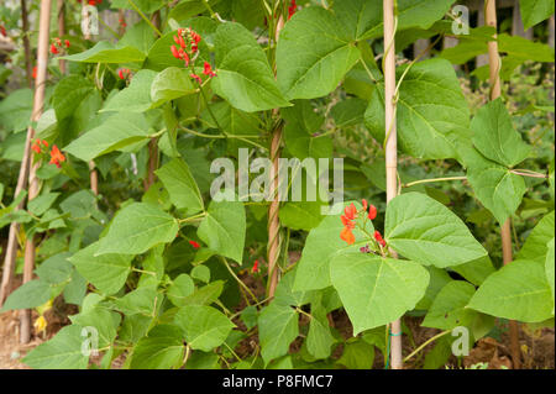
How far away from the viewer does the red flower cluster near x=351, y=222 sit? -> roughly 0.864 meters
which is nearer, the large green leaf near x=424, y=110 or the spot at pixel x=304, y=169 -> the large green leaf near x=424, y=110
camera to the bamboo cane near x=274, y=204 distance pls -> roughly 1.107 meters
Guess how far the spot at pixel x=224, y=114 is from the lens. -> roughly 1.162 meters
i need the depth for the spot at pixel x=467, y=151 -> roughly 0.942 meters
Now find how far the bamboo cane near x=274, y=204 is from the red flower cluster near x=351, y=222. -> roughly 0.257 meters
